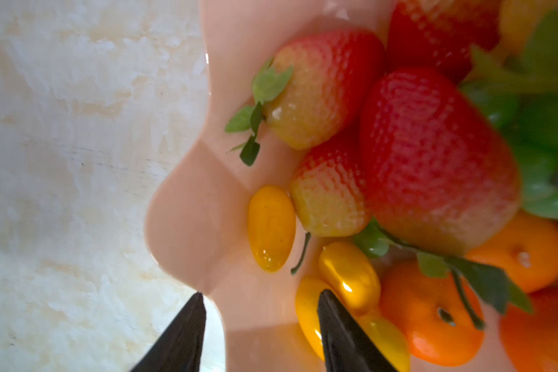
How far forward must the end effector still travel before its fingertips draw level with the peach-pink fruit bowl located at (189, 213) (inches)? 0.7 inches
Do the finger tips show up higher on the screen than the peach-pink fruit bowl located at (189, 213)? No
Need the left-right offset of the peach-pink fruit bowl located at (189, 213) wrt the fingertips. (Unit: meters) Left: 0.034 meters
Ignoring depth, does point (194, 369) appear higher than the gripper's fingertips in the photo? No
